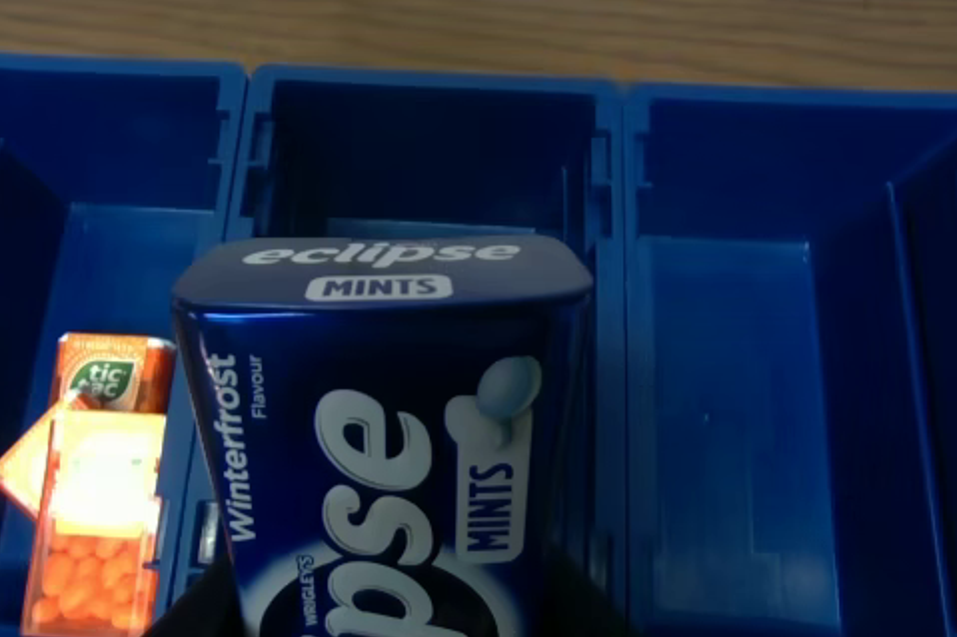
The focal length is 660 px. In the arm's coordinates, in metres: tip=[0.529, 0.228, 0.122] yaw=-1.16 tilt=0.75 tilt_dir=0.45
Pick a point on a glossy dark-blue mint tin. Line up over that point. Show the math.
Glossy dark-blue mint tin: at (374, 518)
Where the gripper would land: (413, 544)
Gap right in the picture ≈ -0.002 m
Gap up in the picture ≈ 0.004 m
Picture right, in the arm's axes = (cos(yaw), sin(yaw)) = (cos(-1.16), sin(-1.16)) = (0.399, -0.917)
Picture up, in the arm's axes = (-sin(yaw), cos(yaw)) = (0.917, 0.399)
Move = gap right · picture right + gap up · picture up = -0.002 · (0.399, -0.917) + 0.004 · (0.917, 0.399) = (0.003, 0.003) m
Goal = tip + move = (0.529, 0.228) + (0.003, 0.003) = (0.532, 0.231) m
Length of the move = √(0.003² + 0.003²) = 0.004 m
Lined up before the move (within 0.02 m)? 0.004 < 0.02, so yes
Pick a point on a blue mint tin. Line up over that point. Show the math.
Blue mint tin: at (384, 476)
Where the gripper would land: (413, 544)
Gap right in the picture ≈ -0.001 m
Gap up in the picture ≈ 0.008 m
Picture right, in the arm's axes = (cos(yaw), sin(yaw)) = (cos(-1.16), sin(-1.16)) = (0.399, -0.917)
Picture up, in the arm's axes = (-sin(yaw), cos(yaw)) = (0.917, 0.399)
Move = gap right · picture right + gap up · picture up = -0.001 · (0.399, -0.917) + 0.008 · (0.917, 0.399) = (0.007, 0.004) m
Goal = tip + move = (0.529, 0.228) + (0.007, 0.004) = (0.536, 0.232) m
Length of the move = √(0.007² + 0.004²) = 0.008 m
Lined up before the move (within 0.02 m)? 0.008 < 0.02, so yes
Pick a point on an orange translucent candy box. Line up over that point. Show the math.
Orange translucent candy box: at (94, 518)
Where the gripper would land: (413, 544)
Gap right in the picture ≈ -0.093 m
Gap up in the picture ≈ 0.001 m
Picture right, in the arm's axes = (cos(yaw), sin(yaw)) = (cos(-1.16), sin(-1.16)) = (0.399, -0.917)
Picture up, in the arm's axes = (-sin(yaw), cos(yaw)) = (0.917, 0.399)
Move = gap right · picture right + gap up · picture up = -0.093 · (0.399, -0.917) + 0.001 · (0.917, 0.399) = (-0.036, 0.086) m
Goal = tip + move = (0.529, 0.228) + (-0.036, 0.086) = (0.493, 0.314) m
Length of the move = √((-0.036)² + 0.086²) = 0.093 m
Lined up before the move (within 0.02 m)? 0.093 ≥ 0.02, so no
